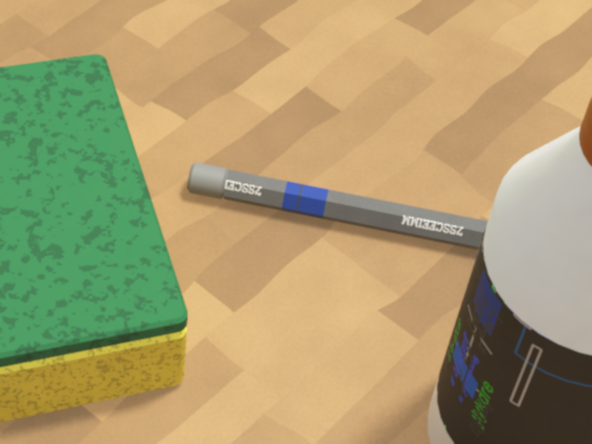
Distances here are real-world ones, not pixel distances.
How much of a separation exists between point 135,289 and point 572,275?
4.74 inches

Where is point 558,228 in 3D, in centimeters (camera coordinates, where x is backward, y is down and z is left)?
(-29.0, 0.1, -5.6)

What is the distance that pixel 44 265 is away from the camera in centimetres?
35.7

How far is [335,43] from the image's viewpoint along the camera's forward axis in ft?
1.548

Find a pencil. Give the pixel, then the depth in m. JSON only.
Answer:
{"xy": [335, 205], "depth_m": 0.412}

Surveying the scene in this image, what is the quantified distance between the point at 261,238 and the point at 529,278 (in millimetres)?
132

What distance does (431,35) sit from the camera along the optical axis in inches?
18.88

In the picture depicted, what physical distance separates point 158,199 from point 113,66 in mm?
61

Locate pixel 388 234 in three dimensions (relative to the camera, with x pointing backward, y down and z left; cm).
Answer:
(-41.8, 0.4, -2.9)

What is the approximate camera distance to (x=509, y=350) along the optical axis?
1.028 feet

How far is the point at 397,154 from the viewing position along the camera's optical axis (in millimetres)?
440

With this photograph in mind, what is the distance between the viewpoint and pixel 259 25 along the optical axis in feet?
1.556

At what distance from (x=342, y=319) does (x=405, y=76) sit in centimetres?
10.8

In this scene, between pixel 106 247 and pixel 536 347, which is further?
pixel 106 247

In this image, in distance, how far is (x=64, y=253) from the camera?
1.181 ft

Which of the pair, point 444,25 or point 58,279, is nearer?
point 58,279

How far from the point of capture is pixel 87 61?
0.408 m

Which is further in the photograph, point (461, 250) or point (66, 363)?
point (461, 250)
